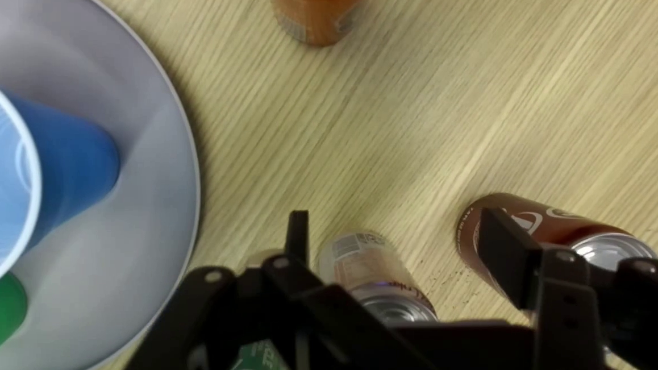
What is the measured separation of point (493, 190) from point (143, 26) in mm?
246

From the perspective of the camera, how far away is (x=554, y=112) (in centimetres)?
27.6

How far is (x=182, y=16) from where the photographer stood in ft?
0.834

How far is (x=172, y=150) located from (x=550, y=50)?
0.813 feet

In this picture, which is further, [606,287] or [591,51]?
[591,51]

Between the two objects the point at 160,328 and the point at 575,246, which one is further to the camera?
the point at 575,246

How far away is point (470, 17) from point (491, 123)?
6.7 cm

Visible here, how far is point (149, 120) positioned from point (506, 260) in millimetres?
217

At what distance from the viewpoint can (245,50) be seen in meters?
0.259

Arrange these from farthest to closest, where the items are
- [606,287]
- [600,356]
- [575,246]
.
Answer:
[575,246] > [606,287] > [600,356]

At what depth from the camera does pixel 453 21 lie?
264 mm

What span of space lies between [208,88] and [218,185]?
0.062m

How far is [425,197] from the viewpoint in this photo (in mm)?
279

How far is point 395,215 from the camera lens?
27.9 centimetres

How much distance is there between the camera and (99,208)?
0.863ft

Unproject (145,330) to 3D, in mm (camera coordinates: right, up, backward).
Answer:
(-118, -94, -264)

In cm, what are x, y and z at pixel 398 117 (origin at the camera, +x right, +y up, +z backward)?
(4.4, 4.3, -27.0)

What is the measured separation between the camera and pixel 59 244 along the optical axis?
10.42 inches

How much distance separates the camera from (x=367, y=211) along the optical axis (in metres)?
0.278

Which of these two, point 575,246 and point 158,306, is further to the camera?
point 158,306

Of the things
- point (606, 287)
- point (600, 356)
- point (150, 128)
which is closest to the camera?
point (600, 356)

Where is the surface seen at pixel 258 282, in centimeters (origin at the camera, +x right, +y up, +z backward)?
(-2.0, -2.8, -11.9)

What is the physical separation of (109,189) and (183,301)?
183mm
